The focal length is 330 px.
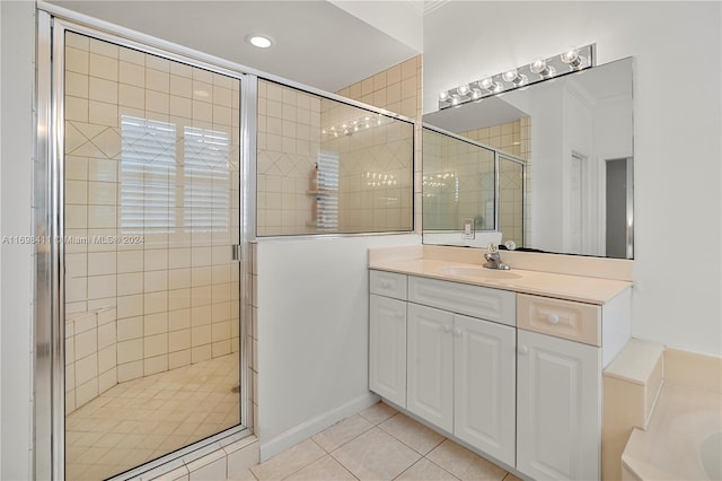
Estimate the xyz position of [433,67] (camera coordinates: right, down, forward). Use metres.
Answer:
(0.50, -1.19, 2.31)

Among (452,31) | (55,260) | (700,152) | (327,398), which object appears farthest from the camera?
(452,31)

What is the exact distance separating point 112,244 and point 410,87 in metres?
2.09

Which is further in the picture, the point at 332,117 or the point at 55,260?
the point at 332,117

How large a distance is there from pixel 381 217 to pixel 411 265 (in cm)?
45

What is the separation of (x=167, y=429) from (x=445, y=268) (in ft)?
5.29

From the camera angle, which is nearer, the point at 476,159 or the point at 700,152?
the point at 700,152

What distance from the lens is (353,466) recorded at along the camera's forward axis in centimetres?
156

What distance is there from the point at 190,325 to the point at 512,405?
1.58 meters

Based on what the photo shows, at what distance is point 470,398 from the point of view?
1.52 meters

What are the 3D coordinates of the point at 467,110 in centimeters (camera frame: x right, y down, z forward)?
(68, -83, 212)

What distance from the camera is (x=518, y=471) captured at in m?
1.41

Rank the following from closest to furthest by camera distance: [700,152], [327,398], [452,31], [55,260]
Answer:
[55,260], [700,152], [327,398], [452,31]

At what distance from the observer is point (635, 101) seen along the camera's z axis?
1508mm

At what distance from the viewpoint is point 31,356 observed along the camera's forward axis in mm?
1097

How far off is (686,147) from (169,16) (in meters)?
2.67

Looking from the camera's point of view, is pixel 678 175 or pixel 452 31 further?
pixel 452 31

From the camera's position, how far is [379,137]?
2.31m

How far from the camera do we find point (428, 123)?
92.7 inches

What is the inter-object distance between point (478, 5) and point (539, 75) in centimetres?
67

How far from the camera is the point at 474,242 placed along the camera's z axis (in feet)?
7.01

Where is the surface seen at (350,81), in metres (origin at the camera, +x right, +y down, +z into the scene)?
(-0.09, -1.34, 2.84)

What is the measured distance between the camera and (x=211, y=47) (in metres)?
2.29
